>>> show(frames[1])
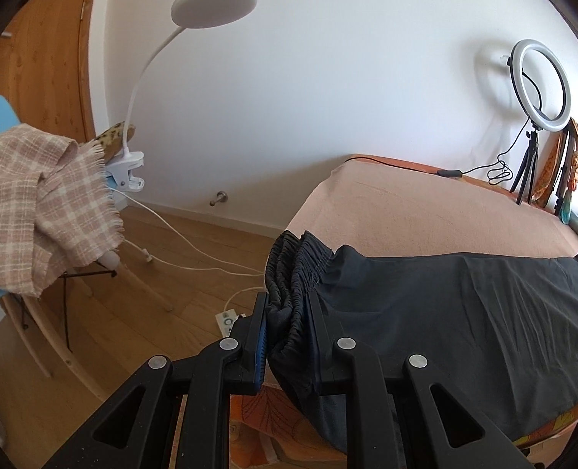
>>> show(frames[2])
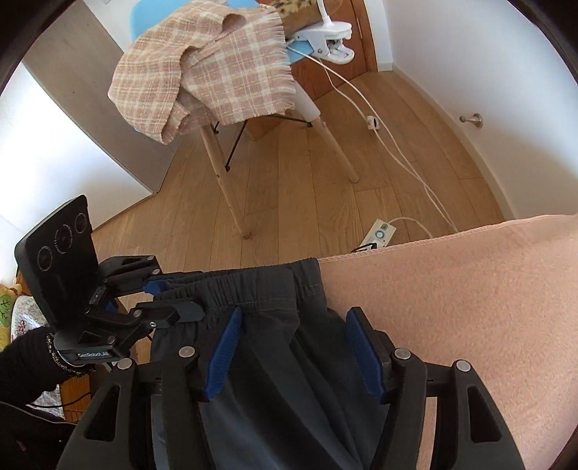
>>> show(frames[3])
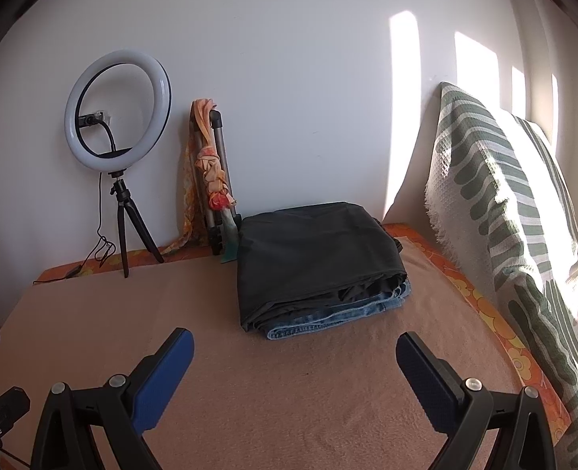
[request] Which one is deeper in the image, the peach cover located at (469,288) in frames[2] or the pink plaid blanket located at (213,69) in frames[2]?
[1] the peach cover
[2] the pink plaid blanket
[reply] [2] the pink plaid blanket
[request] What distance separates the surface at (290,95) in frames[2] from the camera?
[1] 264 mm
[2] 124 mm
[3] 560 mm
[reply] [1] 264 mm
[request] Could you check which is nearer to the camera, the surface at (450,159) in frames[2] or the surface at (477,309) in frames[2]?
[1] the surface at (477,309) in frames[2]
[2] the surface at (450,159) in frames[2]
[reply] [1] the surface at (477,309) in frames[2]
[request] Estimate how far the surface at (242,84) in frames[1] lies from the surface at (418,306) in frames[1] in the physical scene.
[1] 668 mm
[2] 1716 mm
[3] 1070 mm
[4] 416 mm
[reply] [1] 668 mm
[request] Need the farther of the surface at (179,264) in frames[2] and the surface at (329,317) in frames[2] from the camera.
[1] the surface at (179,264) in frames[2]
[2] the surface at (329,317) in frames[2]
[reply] [1] the surface at (179,264) in frames[2]
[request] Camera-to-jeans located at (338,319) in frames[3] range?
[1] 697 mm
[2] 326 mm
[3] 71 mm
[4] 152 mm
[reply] [2] 326 mm
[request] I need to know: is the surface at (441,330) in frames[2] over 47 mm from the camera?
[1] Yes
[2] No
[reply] [1] Yes
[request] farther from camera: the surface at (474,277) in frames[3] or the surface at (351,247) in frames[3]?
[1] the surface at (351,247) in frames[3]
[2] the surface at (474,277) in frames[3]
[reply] [2] the surface at (474,277) in frames[3]
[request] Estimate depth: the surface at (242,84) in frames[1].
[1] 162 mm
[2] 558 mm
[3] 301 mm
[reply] [2] 558 mm
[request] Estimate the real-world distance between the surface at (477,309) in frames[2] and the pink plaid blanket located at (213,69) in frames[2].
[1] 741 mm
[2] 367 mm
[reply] [2] 367 mm
